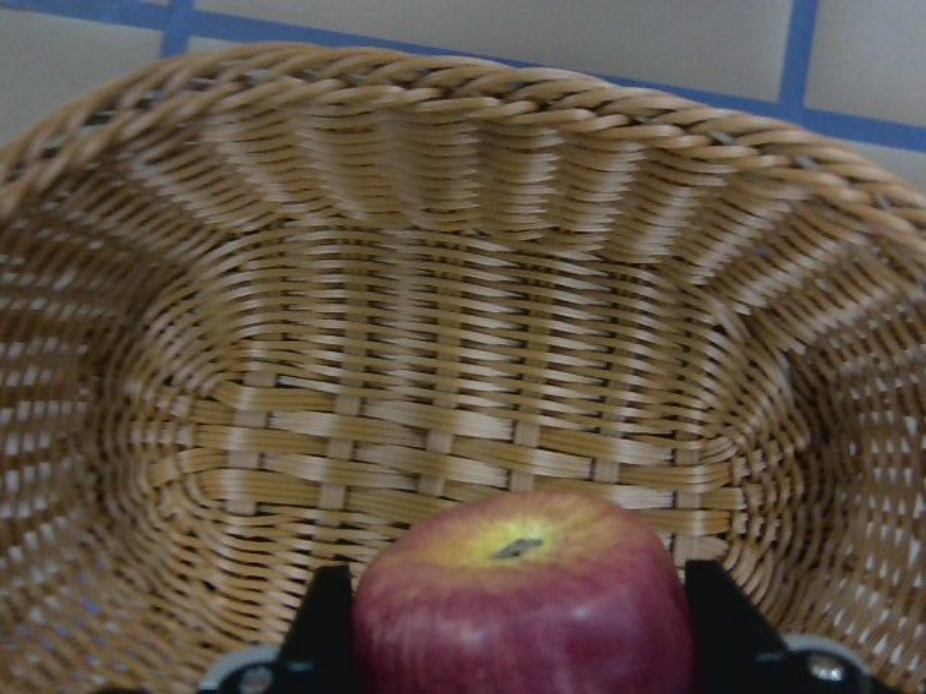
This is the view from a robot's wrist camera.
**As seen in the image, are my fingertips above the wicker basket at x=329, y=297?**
no

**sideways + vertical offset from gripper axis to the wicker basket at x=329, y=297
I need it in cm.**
left by 6.2 centimetres and up by 6.6 centimetres

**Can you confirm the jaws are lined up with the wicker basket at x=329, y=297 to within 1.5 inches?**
no

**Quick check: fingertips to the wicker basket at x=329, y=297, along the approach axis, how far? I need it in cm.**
9.3 centimetres

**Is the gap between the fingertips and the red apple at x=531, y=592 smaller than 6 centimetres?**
yes

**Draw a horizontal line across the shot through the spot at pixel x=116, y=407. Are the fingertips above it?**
no

